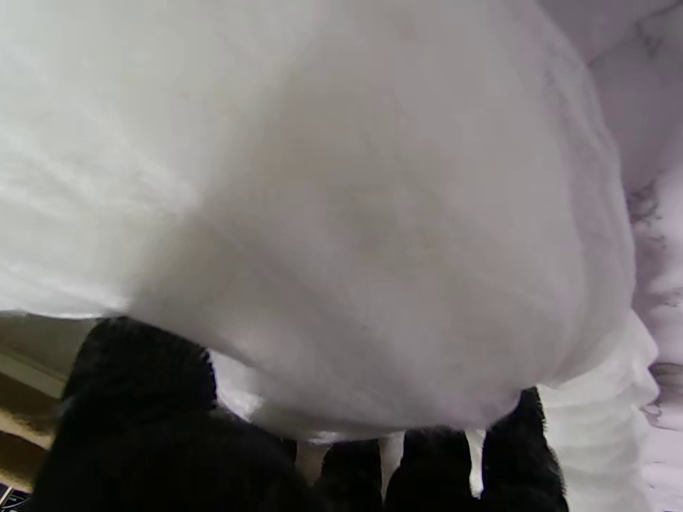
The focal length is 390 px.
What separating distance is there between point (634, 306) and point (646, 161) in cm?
7.9

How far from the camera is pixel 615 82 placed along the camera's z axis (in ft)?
0.329

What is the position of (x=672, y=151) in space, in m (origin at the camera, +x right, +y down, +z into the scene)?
(0.094, -0.029, 0.110)

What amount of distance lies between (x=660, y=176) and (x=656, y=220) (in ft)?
0.060

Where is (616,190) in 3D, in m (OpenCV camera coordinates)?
(0.075, -0.018, 0.106)

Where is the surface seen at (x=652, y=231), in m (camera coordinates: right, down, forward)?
(0.106, -0.008, 0.131)

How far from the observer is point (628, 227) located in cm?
11.7

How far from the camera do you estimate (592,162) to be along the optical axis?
0.098 metres

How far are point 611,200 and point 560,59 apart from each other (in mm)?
41

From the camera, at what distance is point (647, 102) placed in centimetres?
10.3

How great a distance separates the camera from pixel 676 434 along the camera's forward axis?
23.7 cm

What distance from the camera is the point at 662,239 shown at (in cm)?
13.3

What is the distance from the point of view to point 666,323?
0.164 m

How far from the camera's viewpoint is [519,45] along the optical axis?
8.4 cm

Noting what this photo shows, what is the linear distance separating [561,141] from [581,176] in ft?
0.038

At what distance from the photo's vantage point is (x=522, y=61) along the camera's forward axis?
85mm
